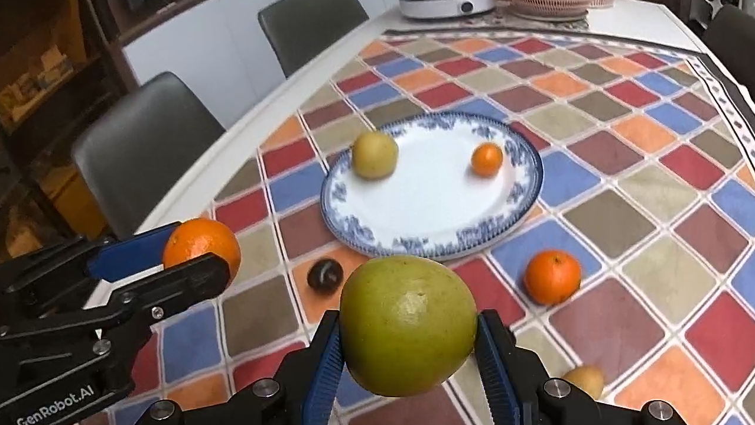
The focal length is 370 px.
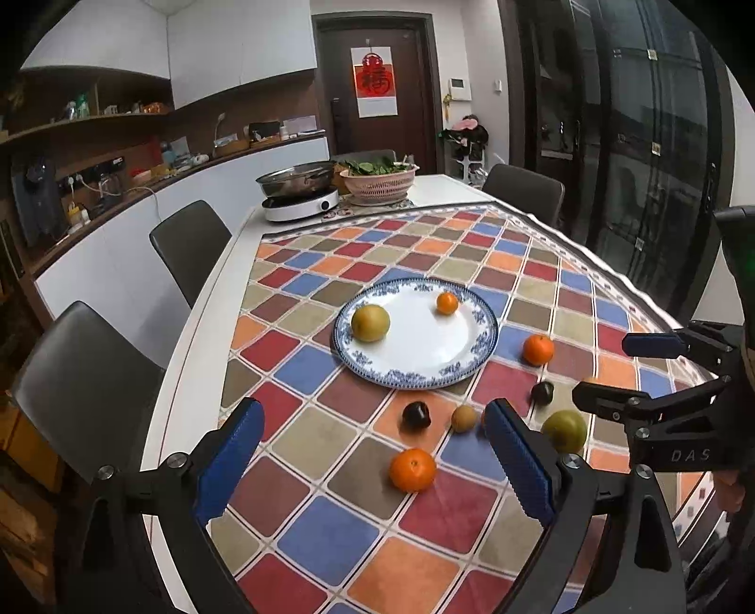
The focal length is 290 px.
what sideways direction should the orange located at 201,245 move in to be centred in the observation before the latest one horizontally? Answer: Right
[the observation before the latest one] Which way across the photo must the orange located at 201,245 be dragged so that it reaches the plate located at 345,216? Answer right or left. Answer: Right
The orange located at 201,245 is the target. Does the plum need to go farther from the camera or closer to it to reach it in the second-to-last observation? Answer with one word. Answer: Closer
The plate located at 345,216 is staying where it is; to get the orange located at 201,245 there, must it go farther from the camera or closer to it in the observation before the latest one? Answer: Farther
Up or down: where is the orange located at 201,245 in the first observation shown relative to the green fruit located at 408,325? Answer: Up
